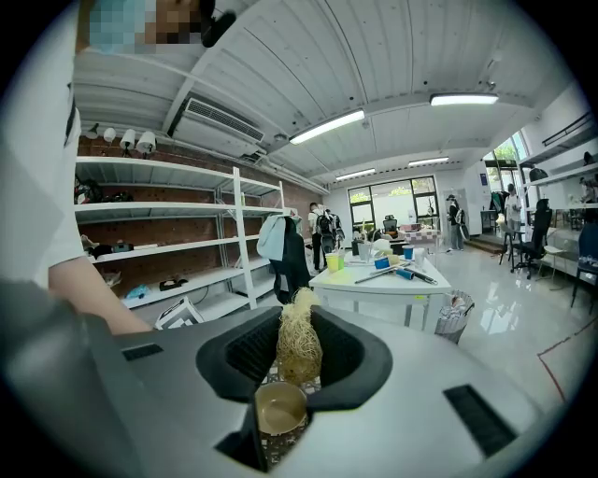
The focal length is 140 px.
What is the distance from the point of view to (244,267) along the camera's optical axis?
5.868 ft

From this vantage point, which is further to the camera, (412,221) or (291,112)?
(412,221)

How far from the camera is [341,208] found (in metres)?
5.388

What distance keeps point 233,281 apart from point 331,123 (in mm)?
2907

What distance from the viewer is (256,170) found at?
2.931 m

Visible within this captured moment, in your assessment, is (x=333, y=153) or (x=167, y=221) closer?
(x=167, y=221)

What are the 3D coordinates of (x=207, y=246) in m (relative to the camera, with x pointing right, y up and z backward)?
(-1.384, -0.171, -1.970)

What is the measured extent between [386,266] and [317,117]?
2547mm

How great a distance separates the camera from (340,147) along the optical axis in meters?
2.939

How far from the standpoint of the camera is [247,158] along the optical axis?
252.5cm

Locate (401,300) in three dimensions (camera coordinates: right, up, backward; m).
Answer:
(0.404, -0.250, -0.447)

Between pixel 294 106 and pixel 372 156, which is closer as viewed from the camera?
pixel 294 106

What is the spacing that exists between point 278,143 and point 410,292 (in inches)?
121.11

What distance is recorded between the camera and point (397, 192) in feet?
13.967

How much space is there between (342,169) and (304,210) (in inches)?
67.84

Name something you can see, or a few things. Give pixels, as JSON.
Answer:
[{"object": "small brown bowl", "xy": [280, 408]}]

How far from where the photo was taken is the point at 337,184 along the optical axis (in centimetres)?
537.2

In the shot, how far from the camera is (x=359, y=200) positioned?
498.4 cm
